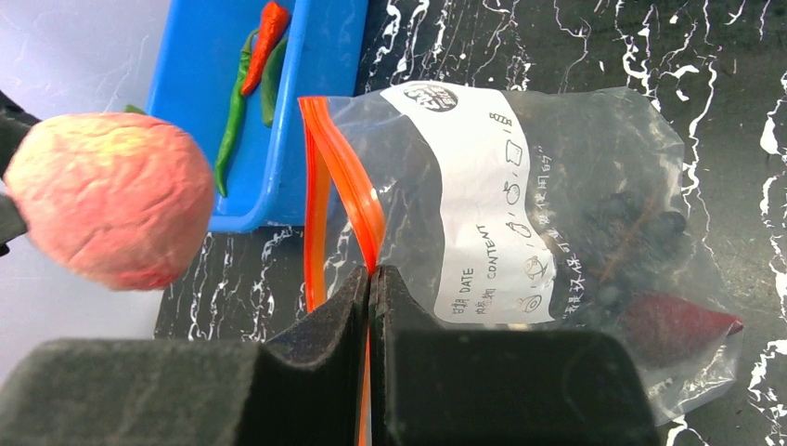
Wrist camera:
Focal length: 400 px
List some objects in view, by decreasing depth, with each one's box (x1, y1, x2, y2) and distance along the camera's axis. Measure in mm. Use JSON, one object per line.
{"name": "green chili pepper", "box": [214, 30, 258, 197], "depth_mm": 621}
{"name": "red chili pepper", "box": [241, 1, 290, 96], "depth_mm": 597}
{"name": "blue plastic basket", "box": [148, 0, 368, 232], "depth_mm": 595}
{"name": "green chili pepper", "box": [262, 36, 288, 127], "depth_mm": 582}

